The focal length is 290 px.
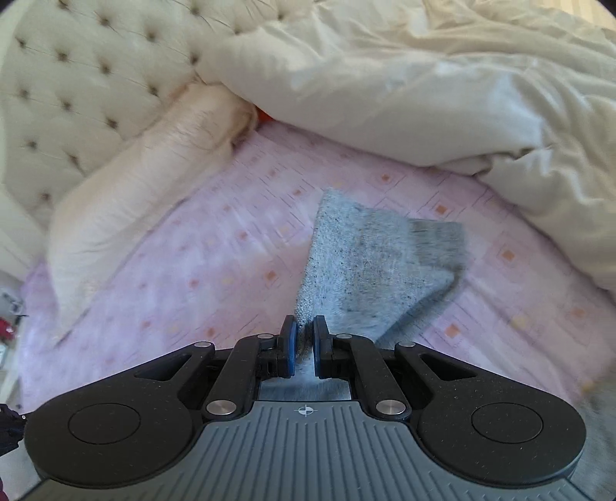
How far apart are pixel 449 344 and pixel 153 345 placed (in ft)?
1.05

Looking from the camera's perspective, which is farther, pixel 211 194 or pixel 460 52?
pixel 211 194

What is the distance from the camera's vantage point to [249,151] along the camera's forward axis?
0.49 meters

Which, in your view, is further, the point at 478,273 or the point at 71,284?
the point at 71,284

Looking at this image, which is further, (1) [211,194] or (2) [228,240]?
(1) [211,194]

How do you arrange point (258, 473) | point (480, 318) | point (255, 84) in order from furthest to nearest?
point (255, 84) > point (480, 318) > point (258, 473)

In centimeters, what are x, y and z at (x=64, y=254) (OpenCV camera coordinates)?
(-47.1, -1.4, 40.5)

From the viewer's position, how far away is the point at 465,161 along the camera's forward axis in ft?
0.84

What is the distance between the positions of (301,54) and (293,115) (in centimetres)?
11.8

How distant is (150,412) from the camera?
2.00 inches

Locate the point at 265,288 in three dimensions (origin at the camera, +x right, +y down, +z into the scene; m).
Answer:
(-0.044, 0.027, 0.293)

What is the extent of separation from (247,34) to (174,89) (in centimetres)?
33.6

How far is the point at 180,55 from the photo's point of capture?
59.7 centimetres

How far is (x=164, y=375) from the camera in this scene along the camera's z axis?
0.07 metres

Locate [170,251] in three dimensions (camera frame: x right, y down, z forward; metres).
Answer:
(-0.211, -0.015, 0.403)

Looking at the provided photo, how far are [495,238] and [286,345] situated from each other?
22.6cm

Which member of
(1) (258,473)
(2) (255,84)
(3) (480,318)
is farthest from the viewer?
(2) (255,84)

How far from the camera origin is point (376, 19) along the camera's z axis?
44.9 cm

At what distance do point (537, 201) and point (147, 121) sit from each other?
2.900 ft

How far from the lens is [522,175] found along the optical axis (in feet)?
0.66

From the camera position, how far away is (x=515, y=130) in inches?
7.86

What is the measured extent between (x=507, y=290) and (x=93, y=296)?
0.62 meters

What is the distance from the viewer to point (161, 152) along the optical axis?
460 mm
